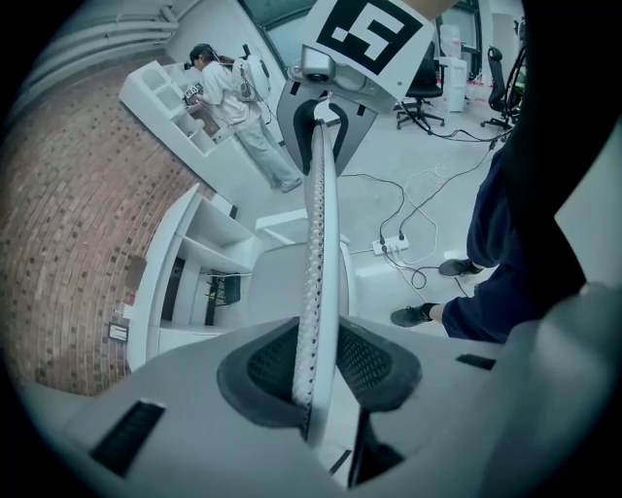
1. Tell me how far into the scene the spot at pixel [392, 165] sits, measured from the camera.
~43.8 in
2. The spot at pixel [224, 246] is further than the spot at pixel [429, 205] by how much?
~20.7 in
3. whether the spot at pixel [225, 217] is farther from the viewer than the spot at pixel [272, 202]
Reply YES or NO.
NO
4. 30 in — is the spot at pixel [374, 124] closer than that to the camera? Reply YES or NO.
NO
